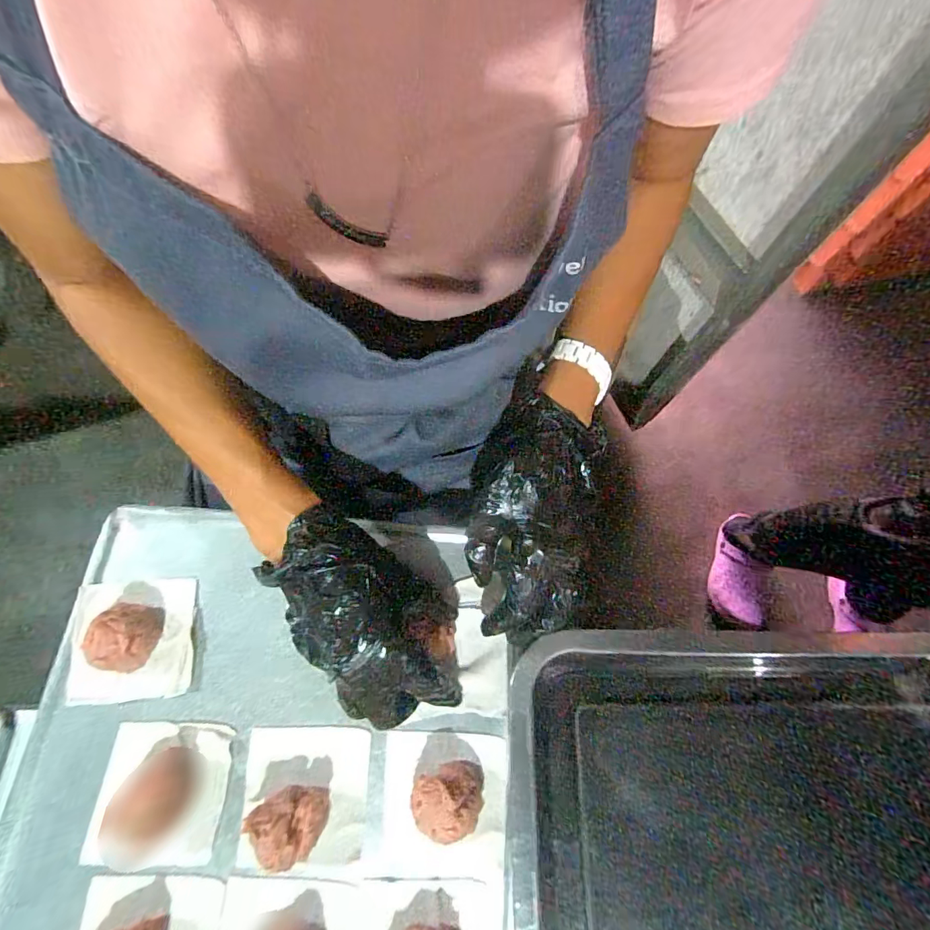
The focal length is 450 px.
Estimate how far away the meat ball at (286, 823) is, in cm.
28.1
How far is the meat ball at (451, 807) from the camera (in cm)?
28.8
